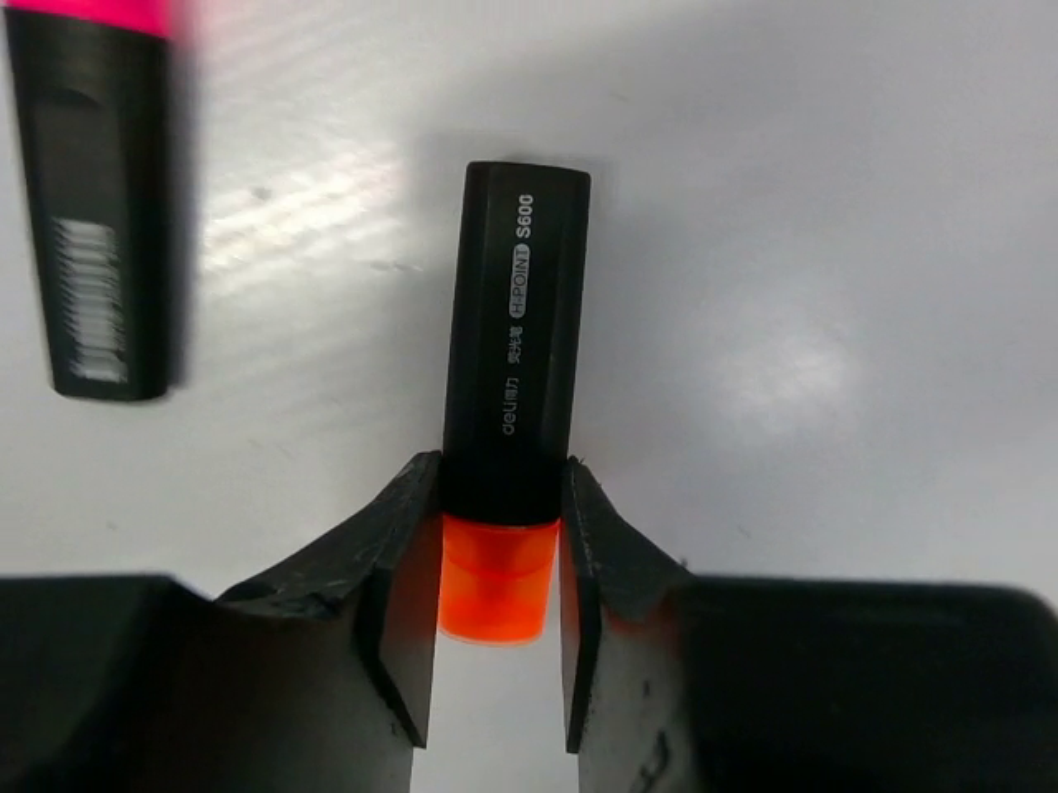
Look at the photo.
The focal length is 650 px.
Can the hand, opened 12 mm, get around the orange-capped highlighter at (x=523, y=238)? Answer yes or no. No
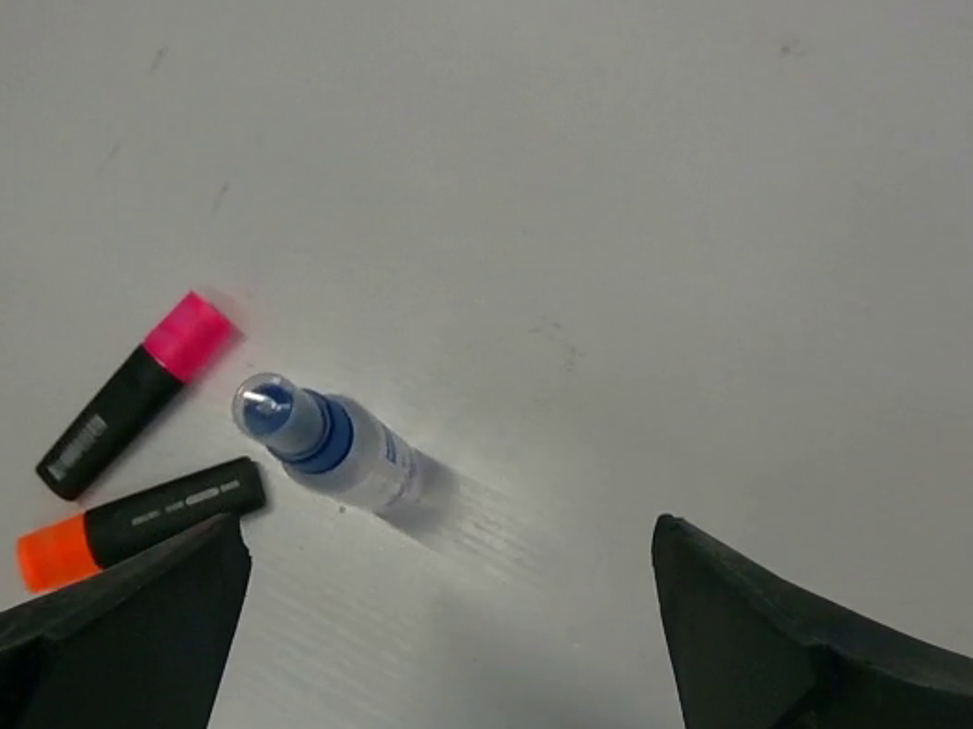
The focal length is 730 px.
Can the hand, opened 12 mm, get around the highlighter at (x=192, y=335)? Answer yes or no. No
